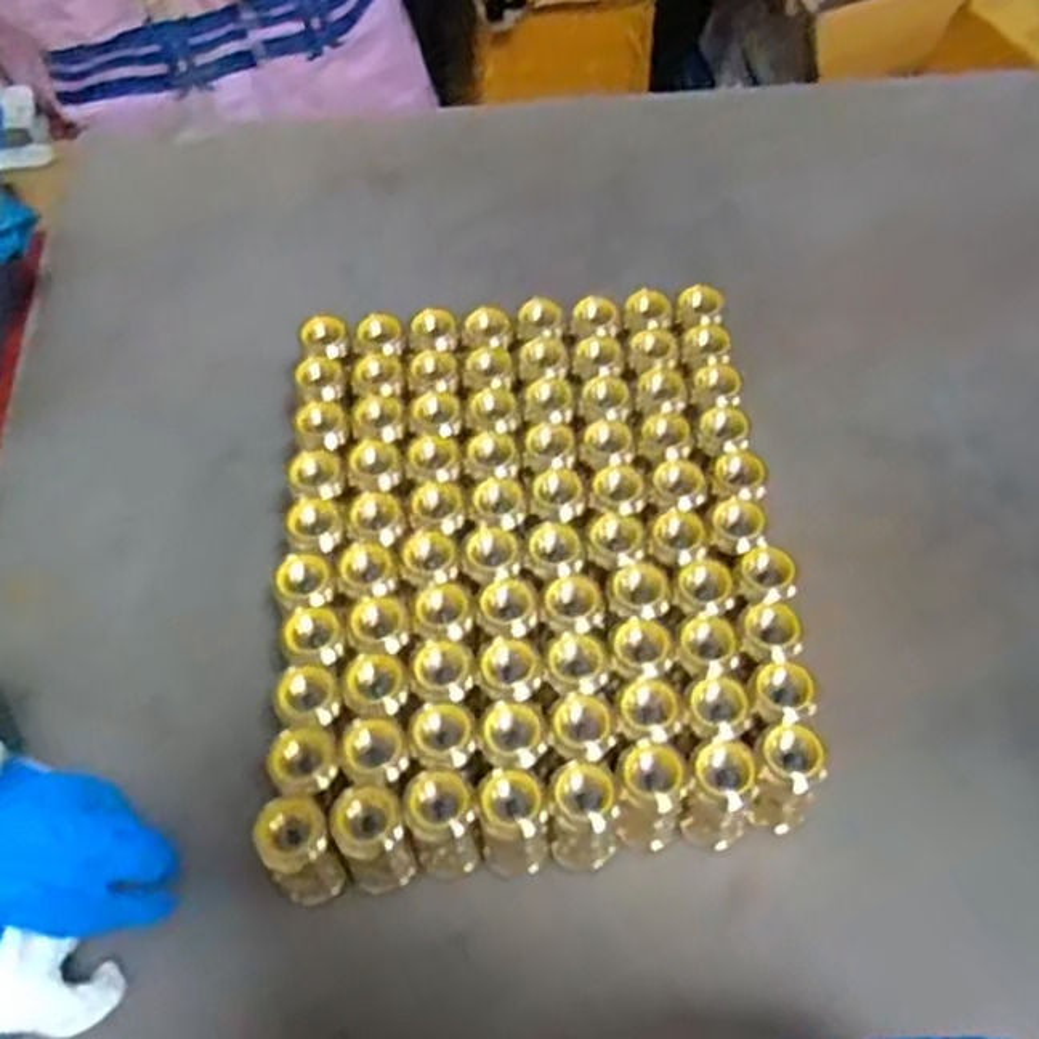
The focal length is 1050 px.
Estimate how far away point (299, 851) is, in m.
0.47
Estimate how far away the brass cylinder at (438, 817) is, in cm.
49.0
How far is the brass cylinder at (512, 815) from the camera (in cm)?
48.7
